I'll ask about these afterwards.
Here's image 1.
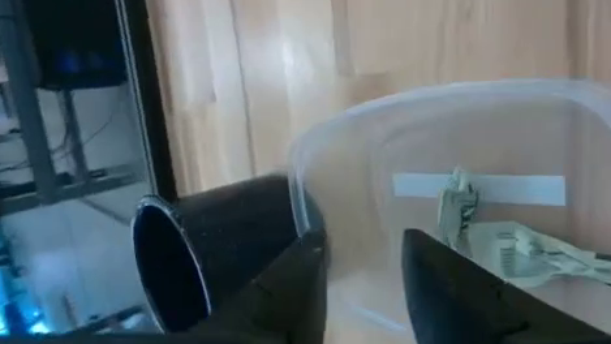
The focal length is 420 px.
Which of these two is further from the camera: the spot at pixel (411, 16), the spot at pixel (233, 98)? the spot at pixel (233, 98)
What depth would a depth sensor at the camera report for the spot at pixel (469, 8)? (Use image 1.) 17.0 centimetres
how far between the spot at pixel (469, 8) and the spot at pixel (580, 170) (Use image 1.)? 7.8 centimetres
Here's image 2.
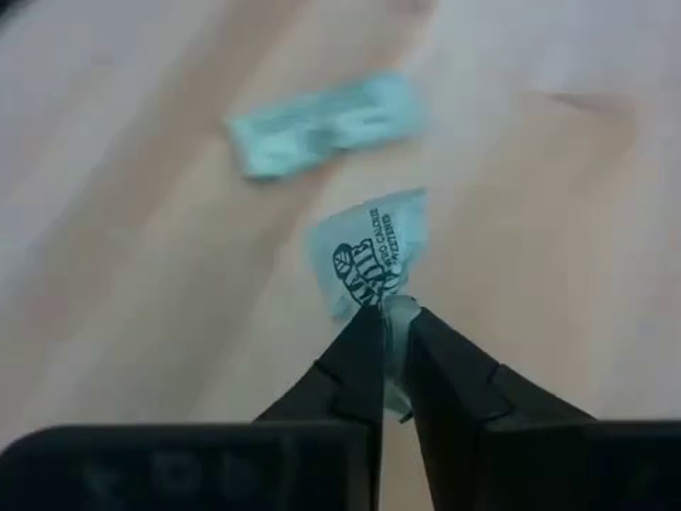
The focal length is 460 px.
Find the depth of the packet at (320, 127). 15.4 centimetres
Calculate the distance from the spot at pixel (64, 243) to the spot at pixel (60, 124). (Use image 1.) 133.3 centimetres
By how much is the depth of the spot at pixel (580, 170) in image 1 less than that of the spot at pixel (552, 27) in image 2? 2.5 centimetres
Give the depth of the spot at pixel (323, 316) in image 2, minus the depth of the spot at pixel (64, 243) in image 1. -360.0 centimetres
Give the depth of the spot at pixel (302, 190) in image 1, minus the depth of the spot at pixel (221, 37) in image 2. 9.9 centimetres
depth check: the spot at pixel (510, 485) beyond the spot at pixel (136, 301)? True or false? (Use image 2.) false
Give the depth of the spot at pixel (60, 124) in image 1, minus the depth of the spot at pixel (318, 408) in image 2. 283.1 centimetres
